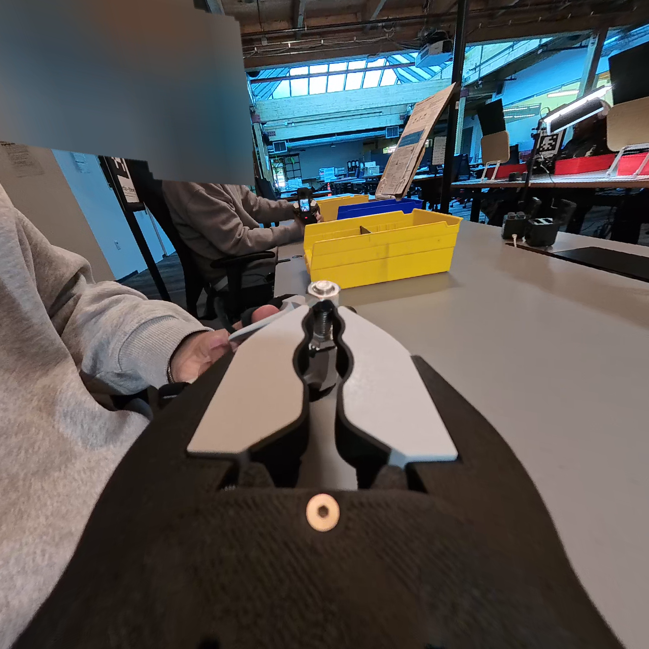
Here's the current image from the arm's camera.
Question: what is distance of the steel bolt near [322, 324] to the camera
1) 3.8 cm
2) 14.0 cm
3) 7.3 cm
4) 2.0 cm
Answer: 2

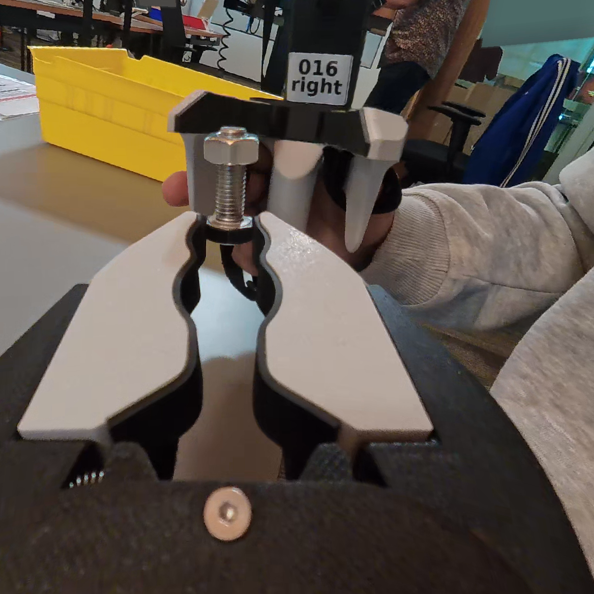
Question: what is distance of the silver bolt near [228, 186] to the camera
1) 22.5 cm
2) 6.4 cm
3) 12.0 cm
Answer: 3

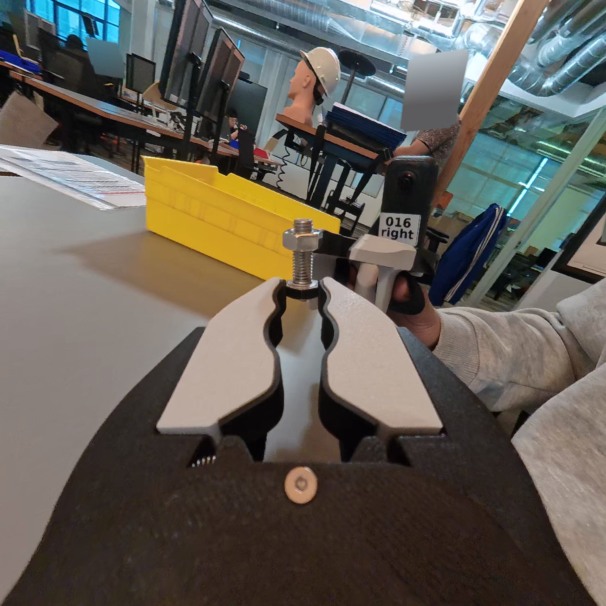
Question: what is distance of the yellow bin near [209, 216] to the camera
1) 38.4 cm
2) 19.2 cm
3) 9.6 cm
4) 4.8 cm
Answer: 1

